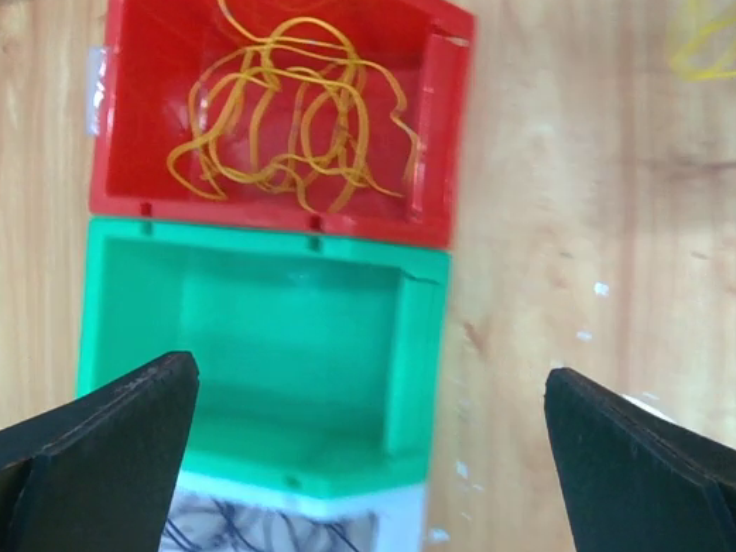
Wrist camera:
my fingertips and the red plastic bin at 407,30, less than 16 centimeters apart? No.
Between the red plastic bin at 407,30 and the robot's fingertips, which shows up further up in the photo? The red plastic bin at 407,30.
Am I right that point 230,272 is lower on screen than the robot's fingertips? No.
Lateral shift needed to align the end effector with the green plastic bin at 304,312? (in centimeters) Left: 4.2 centimeters.
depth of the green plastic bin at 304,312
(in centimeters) 36.4 centimeters.
